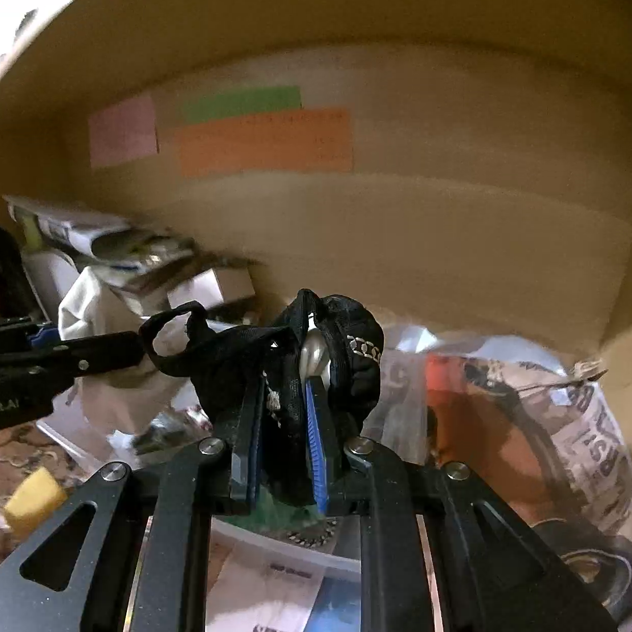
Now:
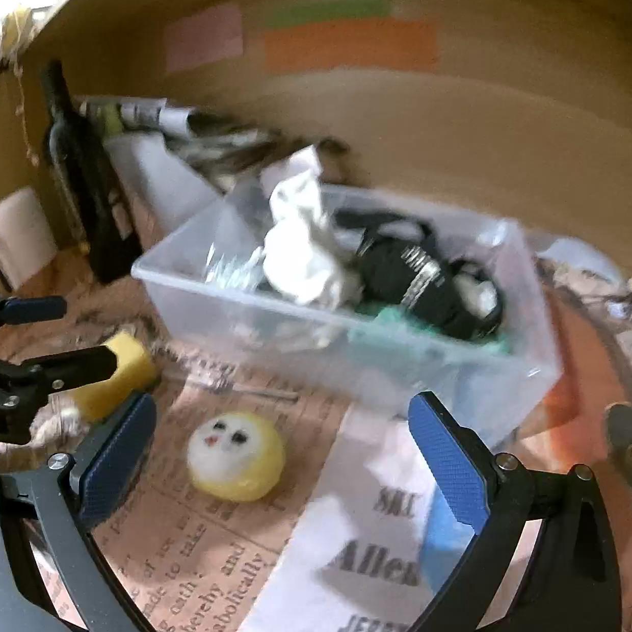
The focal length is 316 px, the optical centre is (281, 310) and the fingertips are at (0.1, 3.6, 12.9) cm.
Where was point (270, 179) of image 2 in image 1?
[177, 301]
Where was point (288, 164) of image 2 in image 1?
[192, 286]
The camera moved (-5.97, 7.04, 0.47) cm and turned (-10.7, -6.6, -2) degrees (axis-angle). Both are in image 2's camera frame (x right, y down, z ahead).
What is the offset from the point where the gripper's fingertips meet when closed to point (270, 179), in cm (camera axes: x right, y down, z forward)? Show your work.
In image 1: (177, 301)
Lens distortion: too large to triangulate
Depth ≈ 32.7 cm
Right of the camera ≈ -1.3 cm
Down from the camera ≈ -14.4 cm
Offset = (right, down, depth) − fingertips = (-1.3, -14.4, 32.7) − (0.1, 3.6, 12.9) = (-1.4, -18.0, 19.8) cm
Between the fingers? no
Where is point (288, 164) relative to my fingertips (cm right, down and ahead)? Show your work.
In image 1: (192, 286)
Lens distortion: too large to triangulate
Depth ≈ 31.0 cm
Right of the camera ≈ 0.7 cm
Down from the camera ≈ -15.4 cm
Offset = (right, down, depth) − fingertips = (0.7, -15.4, 31.0) − (0.1, 3.6, 12.9) = (0.6, -19.0, 18.1) cm
Between the fingers? no
